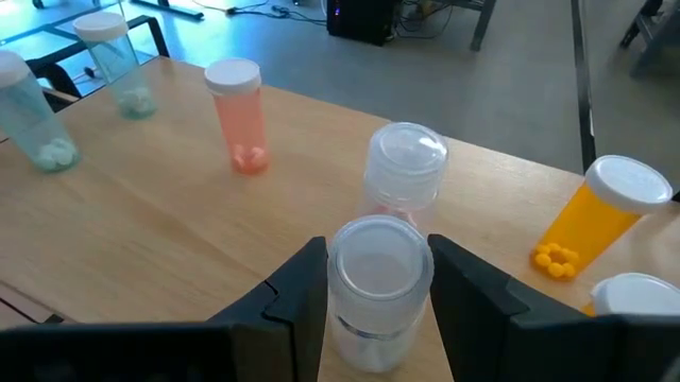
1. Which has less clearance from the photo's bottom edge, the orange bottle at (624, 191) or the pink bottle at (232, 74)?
the orange bottle
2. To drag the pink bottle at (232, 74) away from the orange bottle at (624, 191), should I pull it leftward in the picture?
yes
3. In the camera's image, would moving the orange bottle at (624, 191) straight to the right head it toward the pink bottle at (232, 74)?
no
